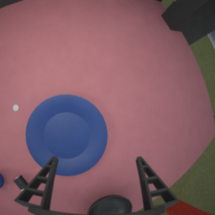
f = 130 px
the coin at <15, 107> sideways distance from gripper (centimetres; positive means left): 24
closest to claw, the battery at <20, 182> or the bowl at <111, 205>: battery
